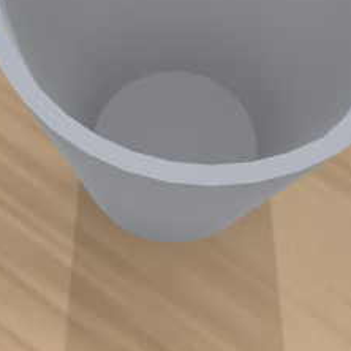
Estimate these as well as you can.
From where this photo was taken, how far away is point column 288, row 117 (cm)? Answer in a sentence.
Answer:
From where the picture was taken, point column 288, row 117 is about 17 centimeters away.
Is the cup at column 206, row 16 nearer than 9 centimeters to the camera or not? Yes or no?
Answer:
no
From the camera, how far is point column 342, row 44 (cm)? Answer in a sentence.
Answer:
The depth of point column 342, row 44 is 14 centimeters.
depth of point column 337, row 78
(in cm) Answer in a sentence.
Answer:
Point column 337, row 78 sits 14 centimeters from the camera.
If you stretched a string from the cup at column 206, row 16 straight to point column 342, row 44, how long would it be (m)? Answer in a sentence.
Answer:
The direct distance between the cup at column 206, row 16 and point column 342, row 44 works out to 0.04 meters.
